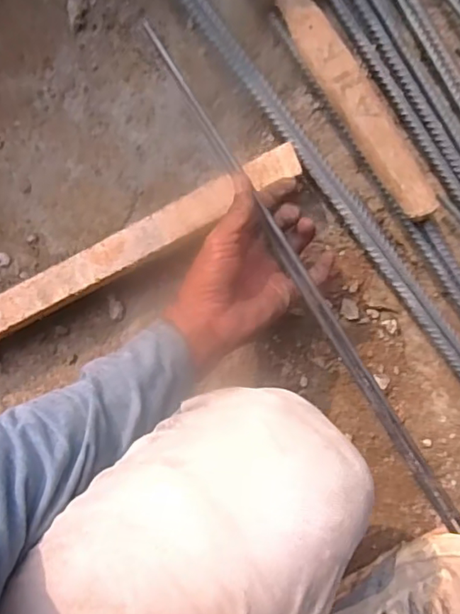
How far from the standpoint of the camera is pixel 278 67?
0.583 m

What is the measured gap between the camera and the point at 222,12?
0.589 meters

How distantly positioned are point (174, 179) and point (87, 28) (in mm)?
169

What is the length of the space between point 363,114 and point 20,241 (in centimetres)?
36.8

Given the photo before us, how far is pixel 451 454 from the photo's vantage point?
0.585 m

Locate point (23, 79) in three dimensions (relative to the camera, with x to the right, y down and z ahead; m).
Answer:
(-0.215, -0.229, 0.590)

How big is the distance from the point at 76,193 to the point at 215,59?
191mm

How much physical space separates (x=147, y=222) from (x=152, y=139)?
0.104 metres

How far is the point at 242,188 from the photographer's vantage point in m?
0.480

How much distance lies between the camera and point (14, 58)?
1.918 ft

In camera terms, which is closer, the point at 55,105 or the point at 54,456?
the point at 54,456

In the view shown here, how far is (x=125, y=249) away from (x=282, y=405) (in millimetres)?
282

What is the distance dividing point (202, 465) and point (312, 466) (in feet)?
0.196

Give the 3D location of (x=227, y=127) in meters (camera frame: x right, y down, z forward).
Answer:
(-0.006, -0.177, 0.598)

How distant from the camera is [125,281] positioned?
1.952 feet

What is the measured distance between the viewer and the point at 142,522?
29.1cm

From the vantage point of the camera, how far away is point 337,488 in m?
0.299

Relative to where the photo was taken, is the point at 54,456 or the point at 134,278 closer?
the point at 54,456

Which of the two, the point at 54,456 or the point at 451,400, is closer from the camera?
the point at 54,456

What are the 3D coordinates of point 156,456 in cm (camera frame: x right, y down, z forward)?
(-4.4, 8.9, 31.6)

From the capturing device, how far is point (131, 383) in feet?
1.348
